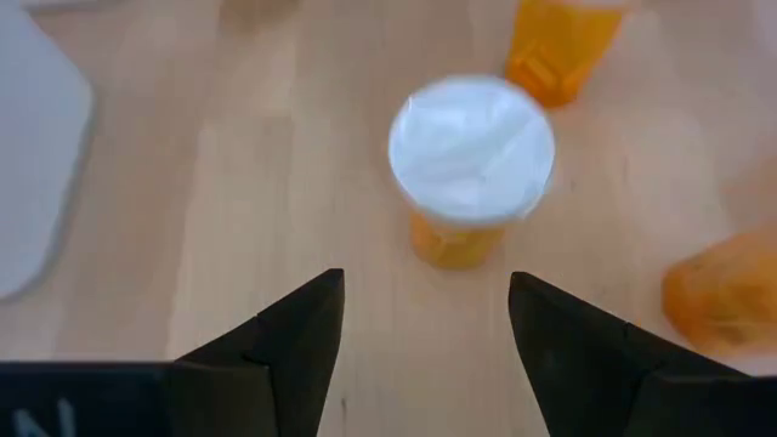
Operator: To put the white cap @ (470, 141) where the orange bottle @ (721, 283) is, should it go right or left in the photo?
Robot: right
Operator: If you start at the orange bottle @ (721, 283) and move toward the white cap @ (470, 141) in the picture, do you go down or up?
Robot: up
